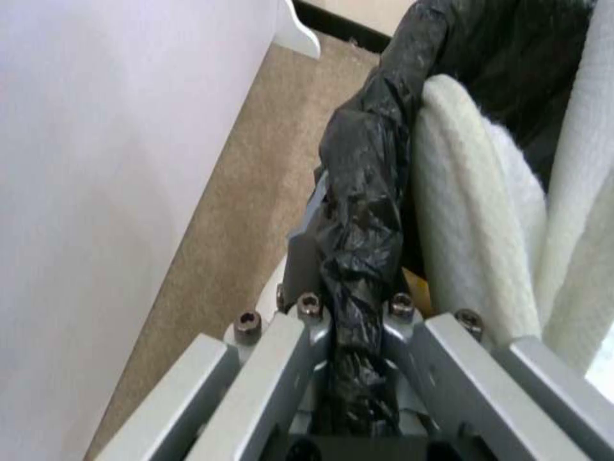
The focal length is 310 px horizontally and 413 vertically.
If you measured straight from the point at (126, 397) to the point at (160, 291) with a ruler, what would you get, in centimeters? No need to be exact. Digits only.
12
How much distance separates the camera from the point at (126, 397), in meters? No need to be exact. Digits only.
0.43
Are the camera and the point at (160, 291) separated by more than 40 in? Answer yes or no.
No
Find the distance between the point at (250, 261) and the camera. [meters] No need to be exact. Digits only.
0.56
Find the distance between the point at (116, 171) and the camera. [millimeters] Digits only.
299
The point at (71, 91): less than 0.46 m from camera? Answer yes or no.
Yes
